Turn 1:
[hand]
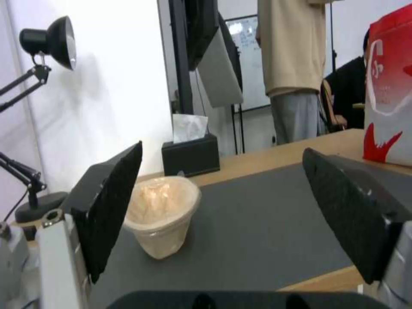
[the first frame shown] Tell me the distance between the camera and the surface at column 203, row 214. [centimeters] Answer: 48.4 cm
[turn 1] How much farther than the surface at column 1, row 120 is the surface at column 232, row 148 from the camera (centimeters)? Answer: 243.8 cm
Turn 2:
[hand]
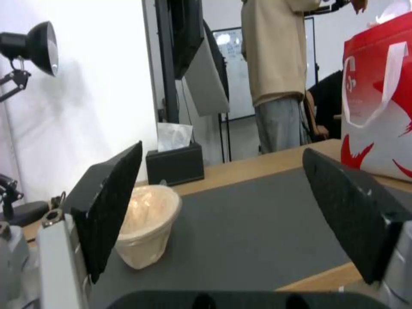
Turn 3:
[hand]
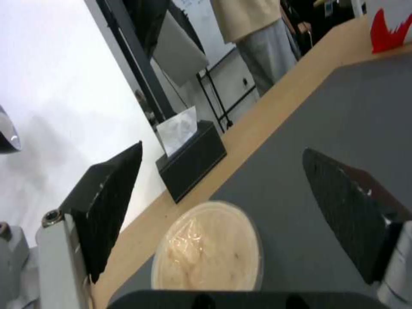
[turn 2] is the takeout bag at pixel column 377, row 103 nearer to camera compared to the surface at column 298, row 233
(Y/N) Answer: N
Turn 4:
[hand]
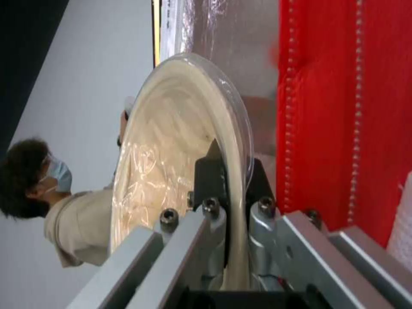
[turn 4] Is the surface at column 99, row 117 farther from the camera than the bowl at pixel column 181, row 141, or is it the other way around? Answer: the surface at column 99, row 117
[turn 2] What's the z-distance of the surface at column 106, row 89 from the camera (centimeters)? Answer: 83.0 cm
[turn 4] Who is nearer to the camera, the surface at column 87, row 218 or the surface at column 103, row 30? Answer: the surface at column 87, row 218
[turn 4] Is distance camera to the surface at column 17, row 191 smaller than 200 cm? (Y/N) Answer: Y
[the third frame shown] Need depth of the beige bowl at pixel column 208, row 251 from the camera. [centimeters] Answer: 35.6 cm
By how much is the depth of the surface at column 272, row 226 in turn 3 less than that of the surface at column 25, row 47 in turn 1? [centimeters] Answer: 27.0 cm
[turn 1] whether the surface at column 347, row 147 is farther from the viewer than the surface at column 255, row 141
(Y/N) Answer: N
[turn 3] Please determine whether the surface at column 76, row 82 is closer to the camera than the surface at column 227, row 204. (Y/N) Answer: N
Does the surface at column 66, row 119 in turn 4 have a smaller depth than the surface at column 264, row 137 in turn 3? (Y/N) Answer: N
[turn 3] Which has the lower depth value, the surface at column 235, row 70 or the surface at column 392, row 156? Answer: the surface at column 392, row 156
